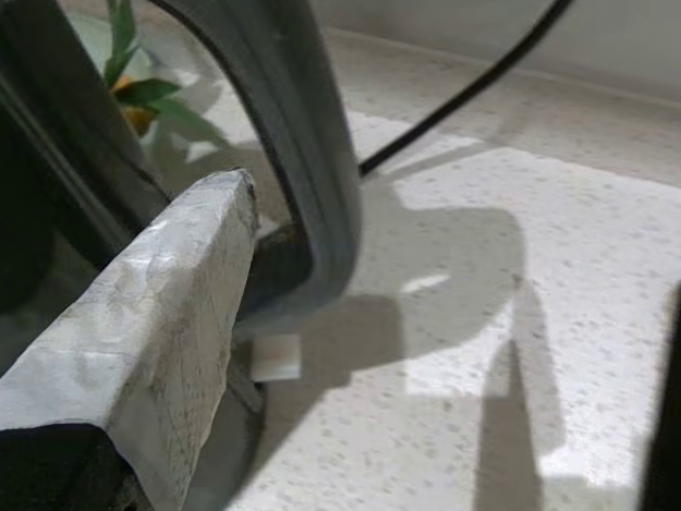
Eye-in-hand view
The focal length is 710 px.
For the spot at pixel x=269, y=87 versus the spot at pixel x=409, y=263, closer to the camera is the spot at pixel x=269, y=87.
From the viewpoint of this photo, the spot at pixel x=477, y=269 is 36 centimetres away.
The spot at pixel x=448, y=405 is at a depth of 32 centimetres.
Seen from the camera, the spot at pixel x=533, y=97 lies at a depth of 33 centimetres.
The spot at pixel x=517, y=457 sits 30 centimetres from the camera.
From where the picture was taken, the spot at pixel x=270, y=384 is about 34 centimetres away.
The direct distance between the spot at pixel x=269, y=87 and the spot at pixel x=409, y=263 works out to 22 centimetres.
